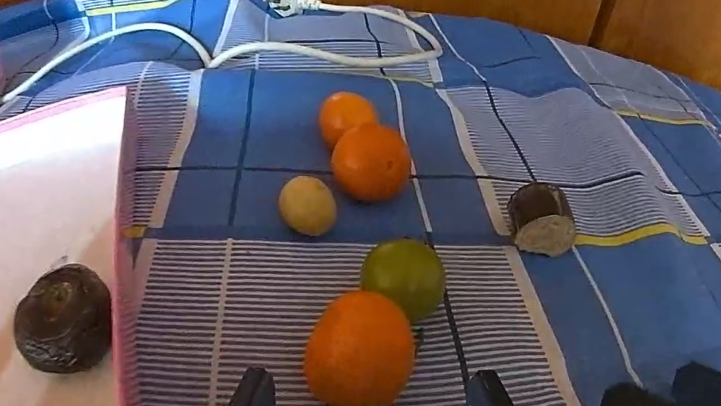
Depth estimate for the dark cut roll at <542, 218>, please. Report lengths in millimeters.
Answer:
It's 198 mm away.
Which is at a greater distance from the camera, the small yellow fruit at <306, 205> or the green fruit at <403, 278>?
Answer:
I'd go with the small yellow fruit.
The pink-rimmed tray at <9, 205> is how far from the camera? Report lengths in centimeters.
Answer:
Around 19 cm.
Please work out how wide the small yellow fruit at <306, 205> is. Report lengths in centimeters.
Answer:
Looks like 3 cm.
